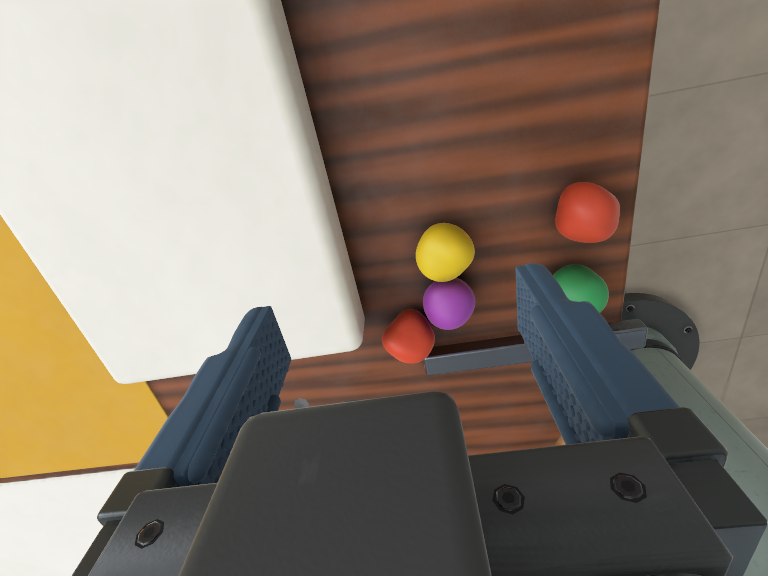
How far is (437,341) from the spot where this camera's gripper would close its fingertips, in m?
0.266

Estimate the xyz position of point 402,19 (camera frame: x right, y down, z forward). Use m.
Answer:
(0.013, -0.190, 0.279)

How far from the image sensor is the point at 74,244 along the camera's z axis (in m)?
0.308

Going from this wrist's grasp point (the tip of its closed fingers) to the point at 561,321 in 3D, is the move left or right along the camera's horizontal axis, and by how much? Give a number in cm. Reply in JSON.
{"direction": "right", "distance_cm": 4.6}

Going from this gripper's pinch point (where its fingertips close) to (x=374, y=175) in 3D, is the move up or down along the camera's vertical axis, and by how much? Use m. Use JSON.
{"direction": "up", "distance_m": 0.106}

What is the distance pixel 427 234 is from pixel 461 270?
43mm

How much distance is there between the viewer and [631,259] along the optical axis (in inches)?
45.96

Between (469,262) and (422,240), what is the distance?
44 millimetres

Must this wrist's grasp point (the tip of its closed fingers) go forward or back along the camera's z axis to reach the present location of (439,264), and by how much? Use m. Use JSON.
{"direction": "forward", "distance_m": 0.170}

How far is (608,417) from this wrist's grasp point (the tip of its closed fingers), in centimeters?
8.8

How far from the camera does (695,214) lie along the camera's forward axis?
3.601ft

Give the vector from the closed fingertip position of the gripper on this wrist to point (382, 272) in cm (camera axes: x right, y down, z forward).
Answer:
(-0.6, -2.6, 21.9)

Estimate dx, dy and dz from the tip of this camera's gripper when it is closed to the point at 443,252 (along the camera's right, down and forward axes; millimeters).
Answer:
(44, -40, 163)

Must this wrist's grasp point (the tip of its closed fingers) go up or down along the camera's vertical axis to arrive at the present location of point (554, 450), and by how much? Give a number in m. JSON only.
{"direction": "down", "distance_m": 0.017}

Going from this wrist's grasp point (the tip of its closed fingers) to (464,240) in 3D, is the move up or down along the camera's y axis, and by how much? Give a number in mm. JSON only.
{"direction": "up", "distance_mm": 50}

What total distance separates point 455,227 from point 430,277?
4.7 centimetres

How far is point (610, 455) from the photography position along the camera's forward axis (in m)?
0.064

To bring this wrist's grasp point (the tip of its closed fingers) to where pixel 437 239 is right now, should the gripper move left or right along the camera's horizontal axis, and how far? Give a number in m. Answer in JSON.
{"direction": "right", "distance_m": 0.039}

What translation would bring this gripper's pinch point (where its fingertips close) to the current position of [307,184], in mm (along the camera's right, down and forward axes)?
(-60, -86, 125)

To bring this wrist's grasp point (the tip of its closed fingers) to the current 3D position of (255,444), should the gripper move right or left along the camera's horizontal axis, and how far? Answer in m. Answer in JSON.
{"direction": "left", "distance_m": 0.022}
